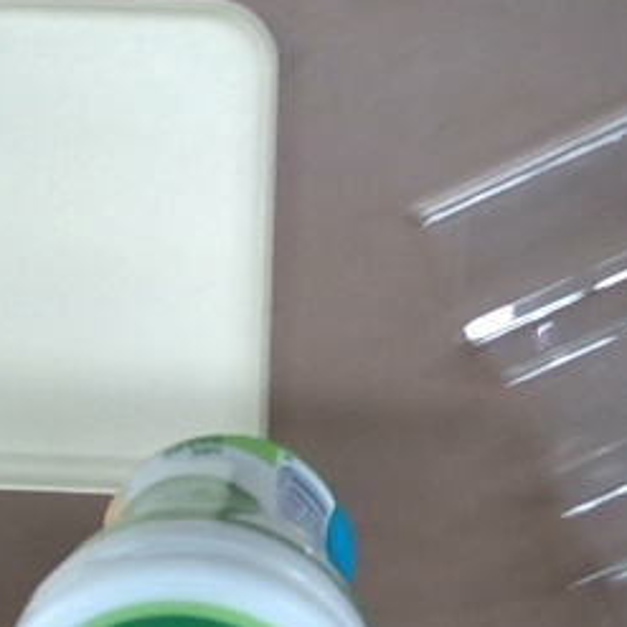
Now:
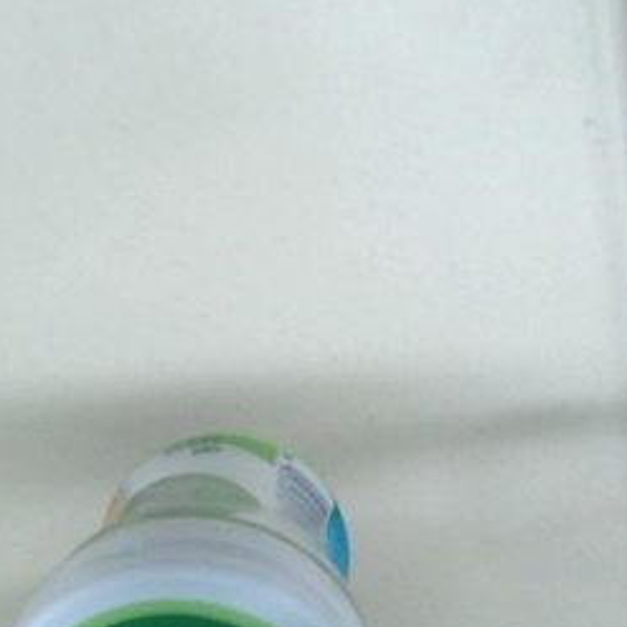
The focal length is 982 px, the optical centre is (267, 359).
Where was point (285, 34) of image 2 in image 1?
[83, 97]
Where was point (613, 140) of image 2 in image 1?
[244, 185]
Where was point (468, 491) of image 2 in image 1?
[145, 357]
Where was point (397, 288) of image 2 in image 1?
[122, 242]
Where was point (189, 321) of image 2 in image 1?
[9, 240]
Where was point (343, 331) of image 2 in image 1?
[91, 260]
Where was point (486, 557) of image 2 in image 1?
[150, 394]
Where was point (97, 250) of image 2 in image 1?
out of view
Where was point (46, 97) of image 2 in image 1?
out of view
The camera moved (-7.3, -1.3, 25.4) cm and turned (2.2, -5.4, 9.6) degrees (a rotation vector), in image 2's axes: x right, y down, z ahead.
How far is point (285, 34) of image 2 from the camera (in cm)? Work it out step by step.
In image 1: (83, 97)
Lens distortion: small
Corrected for the turn = (83, 97) rotated by (-2.2, 5.4, -9.6) degrees = (141, 166)
Parallax in x = 141 - 285 = -144 px
Pixels from centre = 141 - 267 = -126 px
Depth = (focal length * move right - pixels from centre * move ahead) / parallax = (982 * (-7.3) - (-126) * 25.4) / (-144) = (-7168.6 - (-3200.4)) / (-144) = -3968.2 / (-144) = 27.6 cm
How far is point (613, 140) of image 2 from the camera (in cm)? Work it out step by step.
In image 1: (244, 185)
Lens distortion: small
Corrected for the turn = (244, 185) rotated by (-2.2, 5.4, -9.6) degrees = (311, 222)
Parallax in x = 311 - 613 = -302 px
Pixels from centre = 311 - 267 = 44 px
Depth = (focal length * move right - pixels from centre * move ahead) / parallax = (982 * (-7.3) - 44 * 25.4) / (-302) = (-7168.6 - 1117.6) / (-302) = -8286.2 / (-302) = 27.4 cm
